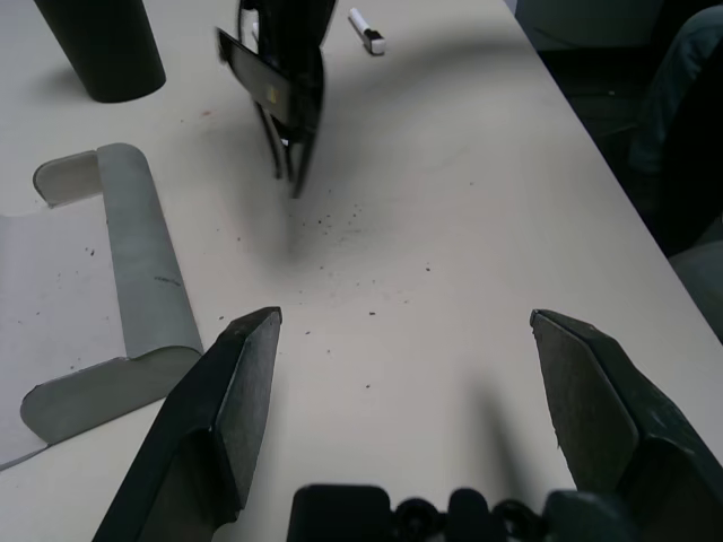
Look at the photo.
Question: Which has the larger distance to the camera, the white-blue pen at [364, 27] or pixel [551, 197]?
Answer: the white-blue pen at [364, 27]

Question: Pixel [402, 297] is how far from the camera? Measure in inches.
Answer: approximately 7.2 in

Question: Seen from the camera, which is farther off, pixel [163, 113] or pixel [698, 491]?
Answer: pixel [163, 113]

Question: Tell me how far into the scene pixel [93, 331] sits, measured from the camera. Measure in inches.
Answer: approximately 7.0 in

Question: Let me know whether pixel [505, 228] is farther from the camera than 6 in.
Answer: yes

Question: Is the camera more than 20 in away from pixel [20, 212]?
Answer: no

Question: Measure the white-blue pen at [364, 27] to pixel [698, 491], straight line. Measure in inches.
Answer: approximately 16.0 in

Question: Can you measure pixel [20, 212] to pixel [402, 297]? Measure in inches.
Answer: approximately 8.6 in

